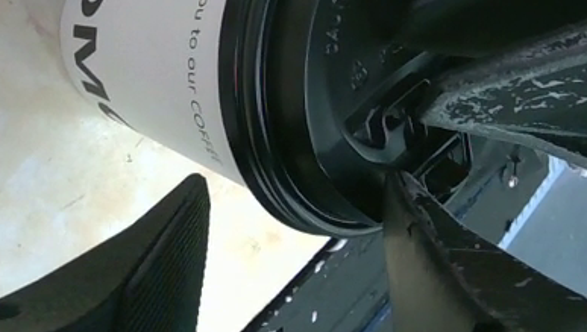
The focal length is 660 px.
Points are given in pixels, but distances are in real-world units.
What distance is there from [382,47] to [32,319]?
0.340 feet

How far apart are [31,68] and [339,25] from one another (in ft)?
0.403

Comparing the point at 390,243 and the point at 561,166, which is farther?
the point at 561,166

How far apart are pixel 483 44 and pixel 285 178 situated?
0.203 feet

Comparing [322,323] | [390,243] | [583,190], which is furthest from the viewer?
[583,190]

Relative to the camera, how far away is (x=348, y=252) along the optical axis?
1.173ft

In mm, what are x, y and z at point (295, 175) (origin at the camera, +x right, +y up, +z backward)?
(0, -2, -144)

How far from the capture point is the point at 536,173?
0.497 metres

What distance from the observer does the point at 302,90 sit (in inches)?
5.29

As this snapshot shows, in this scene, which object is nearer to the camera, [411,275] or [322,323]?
[411,275]

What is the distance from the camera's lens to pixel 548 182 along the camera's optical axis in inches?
20.38

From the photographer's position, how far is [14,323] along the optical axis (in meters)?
0.068

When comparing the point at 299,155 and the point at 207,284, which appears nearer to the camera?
the point at 299,155

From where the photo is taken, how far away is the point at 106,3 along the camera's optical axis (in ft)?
0.614

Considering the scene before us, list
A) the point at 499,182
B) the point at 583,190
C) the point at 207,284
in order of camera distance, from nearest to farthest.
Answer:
the point at 207,284, the point at 499,182, the point at 583,190

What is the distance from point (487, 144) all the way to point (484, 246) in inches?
13.88

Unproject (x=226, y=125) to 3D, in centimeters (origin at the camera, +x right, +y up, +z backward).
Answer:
(-1.4, 0.9, -14.1)

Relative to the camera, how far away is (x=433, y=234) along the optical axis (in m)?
0.106

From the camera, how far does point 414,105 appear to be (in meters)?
0.160

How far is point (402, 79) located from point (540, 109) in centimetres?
3.2

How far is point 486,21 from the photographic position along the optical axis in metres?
0.155

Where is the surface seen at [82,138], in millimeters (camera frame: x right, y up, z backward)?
(-75, 10, -234)

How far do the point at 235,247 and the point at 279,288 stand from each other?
40 mm
